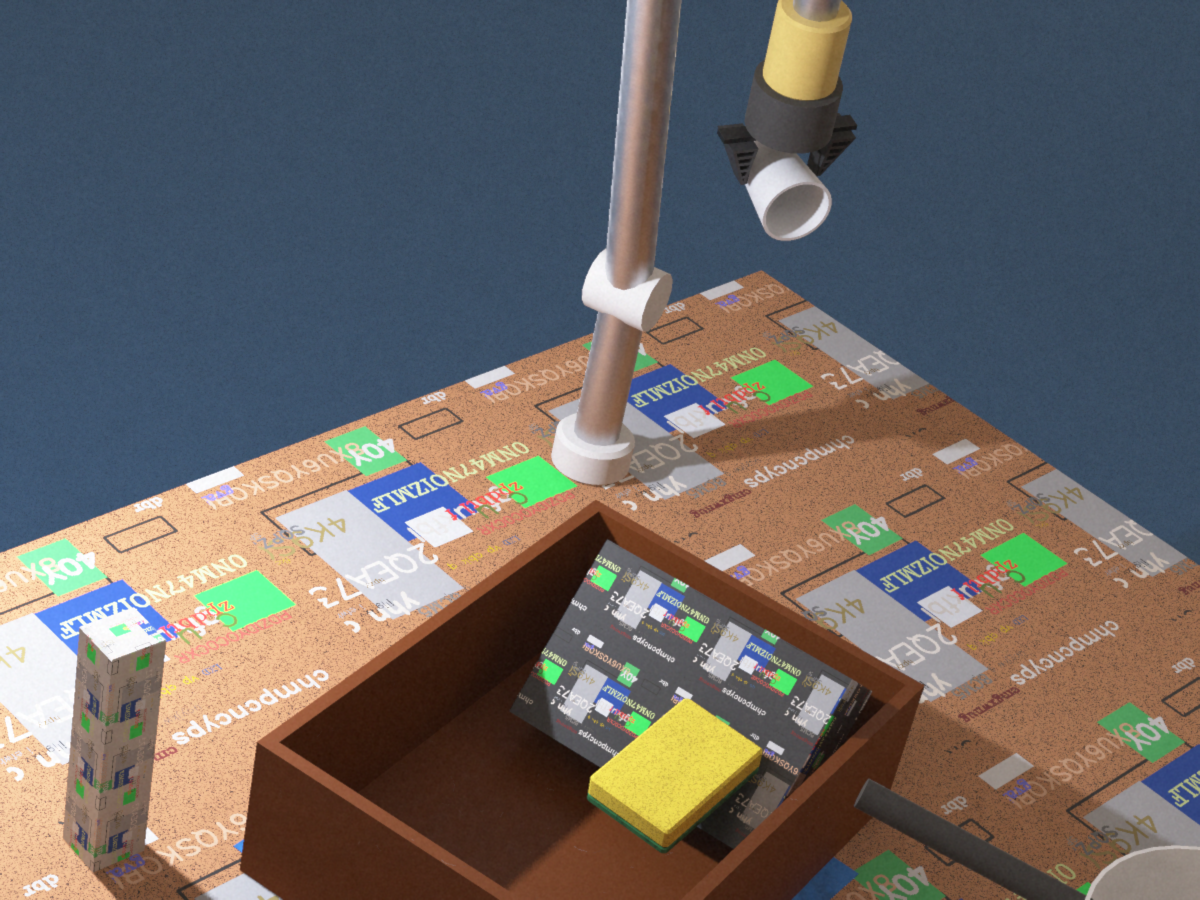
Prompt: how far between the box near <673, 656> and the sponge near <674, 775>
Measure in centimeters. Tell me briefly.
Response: That's roughly 11 cm.

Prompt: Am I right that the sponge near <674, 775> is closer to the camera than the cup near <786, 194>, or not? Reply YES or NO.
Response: YES

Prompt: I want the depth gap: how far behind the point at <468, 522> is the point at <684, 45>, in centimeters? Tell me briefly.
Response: That's about 251 cm.

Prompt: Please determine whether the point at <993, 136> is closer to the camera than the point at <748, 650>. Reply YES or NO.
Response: NO

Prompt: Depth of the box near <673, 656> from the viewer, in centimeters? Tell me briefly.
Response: Roughly 188 cm.

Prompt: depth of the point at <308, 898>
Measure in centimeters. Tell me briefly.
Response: It's roughly 176 cm from the lens.

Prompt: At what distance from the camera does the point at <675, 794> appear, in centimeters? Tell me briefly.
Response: Depth: 178 cm.

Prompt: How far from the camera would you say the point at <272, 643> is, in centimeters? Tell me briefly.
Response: I'd estimate 200 cm.

